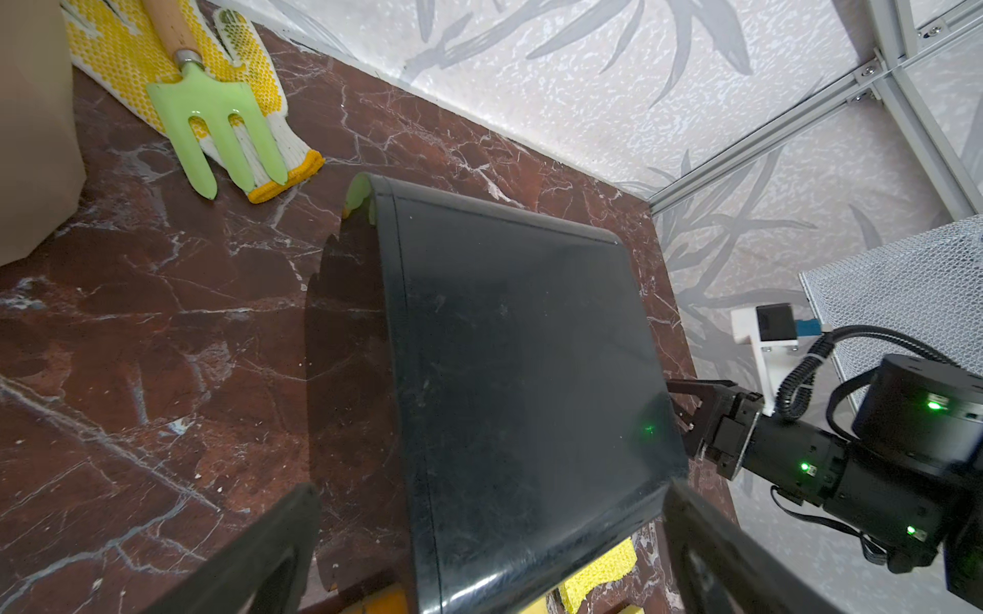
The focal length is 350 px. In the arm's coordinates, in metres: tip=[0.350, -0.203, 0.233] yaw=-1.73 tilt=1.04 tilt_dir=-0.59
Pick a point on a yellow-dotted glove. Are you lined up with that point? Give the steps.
Yellow-dotted glove: at (255, 69)
Where the gripper would land if lowered vertically: (430, 495)
Offset right in the picture ≈ -0.120 m
Offset up in the picture ≈ 0.322 m
Picture right, in the arm's axes = (cos(yaw), sin(yaw)) = (cos(-1.73), sin(-1.73)) = (-0.159, -0.987)
Picture up, in the arm's axes = (-sin(yaw), cos(yaw)) = (0.987, -0.159)
Move = offset right × picture right + offset up × picture up = -0.120 × (-0.159, -0.987) + 0.322 × (0.987, -0.159) = (0.337, 0.067) m
Target = tip + move = (0.350, -0.203) + (0.337, 0.067) = (0.687, -0.136) m
Length of the move = √(0.337² + 0.067²) = 0.344 m
Lined up (within 0.02 m)? 0.344 ≥ 0.02, so no
